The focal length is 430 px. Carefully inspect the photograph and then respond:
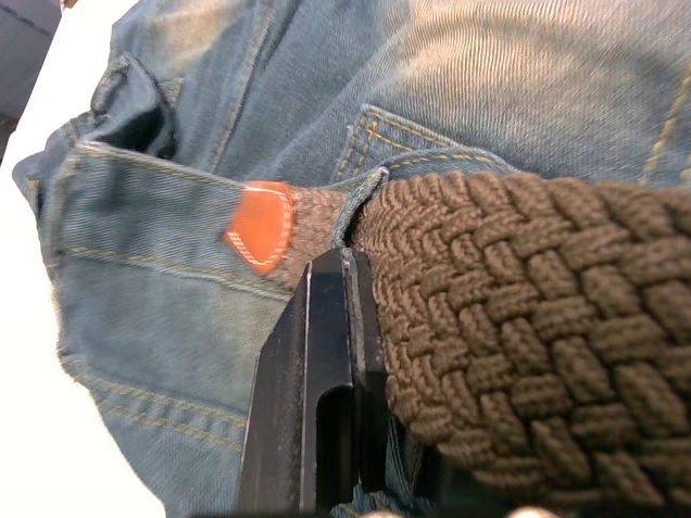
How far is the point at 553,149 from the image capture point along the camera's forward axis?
10.8cm

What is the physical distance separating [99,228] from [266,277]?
0.207 feet

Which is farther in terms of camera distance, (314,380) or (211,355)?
(211,355)

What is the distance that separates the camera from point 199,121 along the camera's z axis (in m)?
0.217

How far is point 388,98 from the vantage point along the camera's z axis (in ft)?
0.446

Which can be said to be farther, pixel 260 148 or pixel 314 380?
pixel 260 148

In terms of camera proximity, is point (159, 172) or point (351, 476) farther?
point (159, 172)

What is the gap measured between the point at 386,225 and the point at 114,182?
0.104 metres

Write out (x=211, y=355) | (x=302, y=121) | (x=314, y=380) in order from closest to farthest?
(x=314, y=380) → (x=211, y=355) → (x=302, y=121)

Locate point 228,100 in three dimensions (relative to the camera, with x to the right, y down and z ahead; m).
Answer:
(-0.055, -0.075, 0.201)

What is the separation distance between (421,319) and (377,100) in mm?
98

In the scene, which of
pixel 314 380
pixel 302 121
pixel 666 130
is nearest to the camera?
pixel 314 380

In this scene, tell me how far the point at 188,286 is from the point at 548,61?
0.412 ft

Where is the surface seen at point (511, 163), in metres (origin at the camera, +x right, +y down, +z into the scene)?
(0.044, -0.025, 0.112)

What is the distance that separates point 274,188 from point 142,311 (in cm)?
6.1

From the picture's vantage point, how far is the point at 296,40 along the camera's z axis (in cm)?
18.2

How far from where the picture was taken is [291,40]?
184 mm

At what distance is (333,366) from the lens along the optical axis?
2.37 inches

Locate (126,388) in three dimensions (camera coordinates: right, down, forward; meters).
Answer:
(-0.070, 0.042, 0.136)

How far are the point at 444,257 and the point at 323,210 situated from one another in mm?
67

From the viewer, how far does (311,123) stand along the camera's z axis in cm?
16.4

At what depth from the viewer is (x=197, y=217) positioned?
0.465 ft

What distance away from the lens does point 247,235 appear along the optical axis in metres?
0.128
